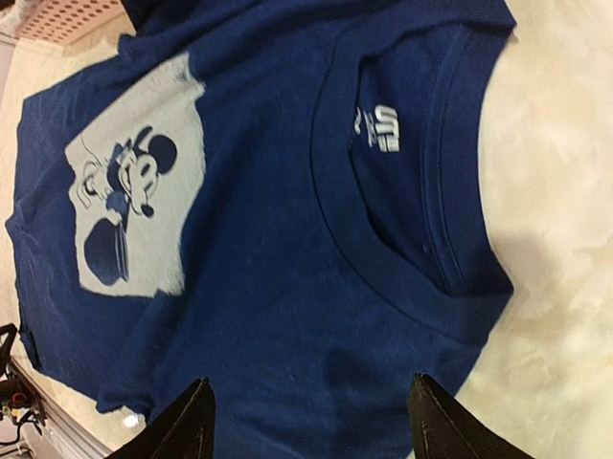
Q1. Report the depth difference of the spot at (164, 136) with respect to the spot at (452, 302).
(A) 13.9 cm
(B) 3.7 cm
(C) 26.8 cm
(D) 7.2 cm
A1. D

Q2. If you stretched a string from the spot at (164, 136) straight to the spot at (578, 308), how long would it be?
(A) 17.4 cm
(B) 11.4 cm
(C) 26.5 cm
(D) 7.5 cm
A2. C

Q3. Estimate the distance that separates the spot at (189, 174) and the spot at (389, 417).
(A) 39.4 cm
(B) 8.7 cm
(C) 18.5 cm
A3. C

Q4. In this picture, how far from the camera is the spot at (189, 174)?
(A) 30.1 cm
(B) 19.8 cm
A4. B

Q5. Tell me the distance from the camera to the spot at (541, 105).
(A) 6.3 cm
(B) 11.8 cm
A5. B

Q6. does the spot at (578, 308) sit closer to the lens than the spot at (389, 417) does
(A) Yes
(B) No
A6. A

